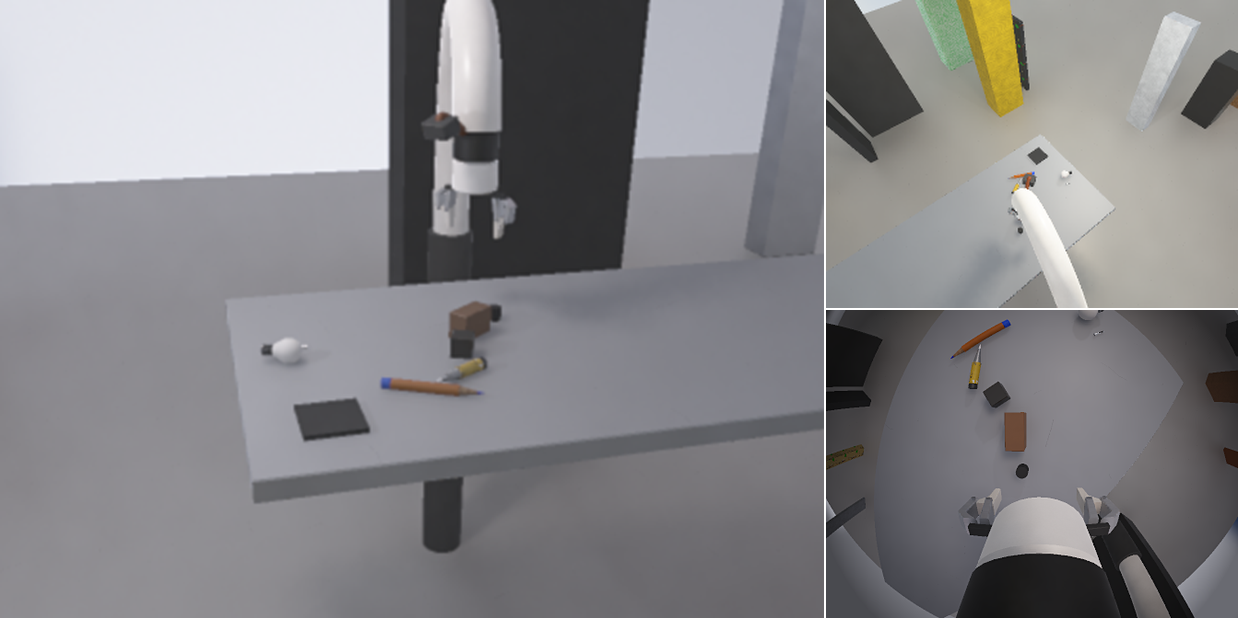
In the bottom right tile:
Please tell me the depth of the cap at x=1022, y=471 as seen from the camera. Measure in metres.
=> 0.289 metres.
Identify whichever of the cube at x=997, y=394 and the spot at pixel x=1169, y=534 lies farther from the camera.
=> The spot at pixel x=1169, y=534.
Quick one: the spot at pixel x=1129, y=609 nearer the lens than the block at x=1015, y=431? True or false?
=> False.
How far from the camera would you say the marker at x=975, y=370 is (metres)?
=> 0.245 metres.
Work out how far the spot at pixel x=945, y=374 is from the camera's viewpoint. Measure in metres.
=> 0.261 metres.
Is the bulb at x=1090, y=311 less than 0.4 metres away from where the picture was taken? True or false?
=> True.
